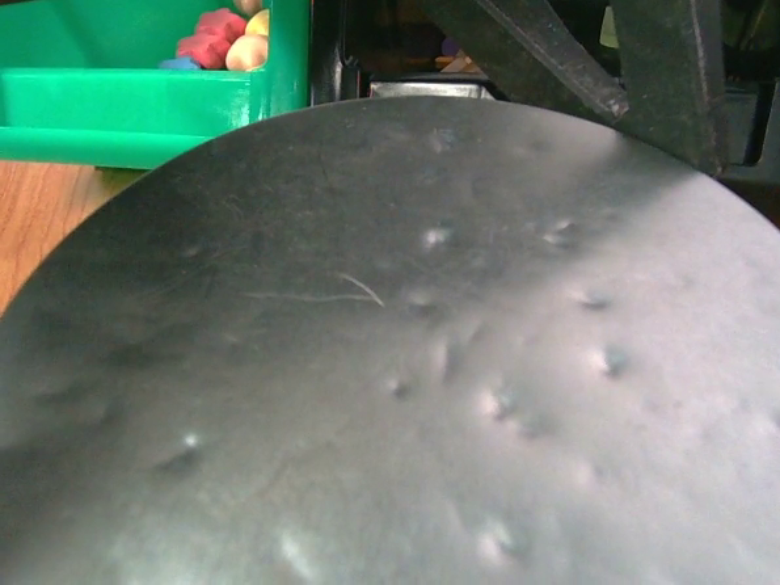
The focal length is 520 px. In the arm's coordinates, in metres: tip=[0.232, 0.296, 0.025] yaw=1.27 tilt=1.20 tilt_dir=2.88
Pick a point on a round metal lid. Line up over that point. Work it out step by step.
Round metal lid: pixel (409, 339)
Where the gripper would land: (425, 451)
Offset right in the picture ≈ 0.005 m (measured parallel to the ground, though from here the point appears left of the landing spot)
Offset up in the picture ≈ -0.014 m (measured parallel to the ground, though from here the point appears above the landing spot)
Picture right, in the arm's axes = (cos(yaw), sin(yaw)) = (cos(1.27), sin(1.27)) = (0.296, 0.955)
Picture up, in the arm's axes = (-sin(yaw), cos(yaw)) = (-0.955, 0.296)
Move = offset right * picture right + offset up * picture up = 0.005 * (0.296, 0.955) + (-0.014) * (-0.955, 0.296) = (0.015, 0.001) m
New position = tip + move = (0.232, 0.296) + (0.015, 0.001) = (0.247, 0.297) m
Length of the move = sqrt(0.015^2 + 0.001^2) = 0.015 m
Lined up already (within 0.02 m)? 0.015 < 0.02, so yes
